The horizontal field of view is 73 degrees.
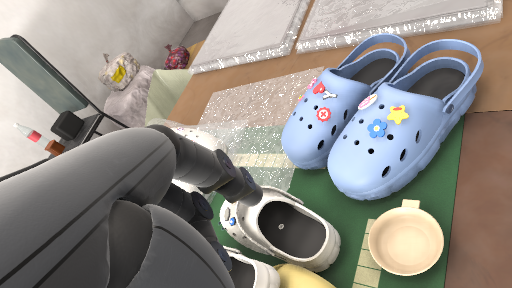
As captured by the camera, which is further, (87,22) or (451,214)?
(87,22)

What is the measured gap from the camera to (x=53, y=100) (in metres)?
2.536

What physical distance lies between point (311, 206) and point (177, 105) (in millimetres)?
704

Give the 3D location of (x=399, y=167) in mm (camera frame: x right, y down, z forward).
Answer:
(217, 36, 530)

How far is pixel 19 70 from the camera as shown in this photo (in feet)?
7.814

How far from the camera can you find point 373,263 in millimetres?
520

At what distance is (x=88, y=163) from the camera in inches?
3.43

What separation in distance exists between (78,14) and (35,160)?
1.252 m

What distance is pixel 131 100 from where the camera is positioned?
9.068 ft

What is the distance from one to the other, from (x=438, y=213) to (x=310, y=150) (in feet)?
0.753

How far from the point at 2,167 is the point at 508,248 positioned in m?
2.971

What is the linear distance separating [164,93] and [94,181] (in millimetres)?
1949

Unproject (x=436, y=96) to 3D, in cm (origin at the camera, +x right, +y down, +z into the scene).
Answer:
(30.0, -7.9, 58.2)

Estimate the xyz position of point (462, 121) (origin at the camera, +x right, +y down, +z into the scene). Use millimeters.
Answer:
(337, -37, 570)

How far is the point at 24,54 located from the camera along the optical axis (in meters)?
2.224

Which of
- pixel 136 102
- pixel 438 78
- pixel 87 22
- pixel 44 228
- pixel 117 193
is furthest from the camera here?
pixel 87 22

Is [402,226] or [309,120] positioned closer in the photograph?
[402,226]

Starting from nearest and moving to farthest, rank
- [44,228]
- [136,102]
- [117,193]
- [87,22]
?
[44,228] < [117,193] < [136,102] < [87,22]

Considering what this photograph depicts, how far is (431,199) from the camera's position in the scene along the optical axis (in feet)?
1.725

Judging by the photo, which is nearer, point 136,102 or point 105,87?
point 136,102

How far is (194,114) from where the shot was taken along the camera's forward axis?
1086 millimetres

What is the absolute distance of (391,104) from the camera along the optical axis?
53.3 cm

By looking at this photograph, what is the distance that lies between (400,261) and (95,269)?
50.6 cm
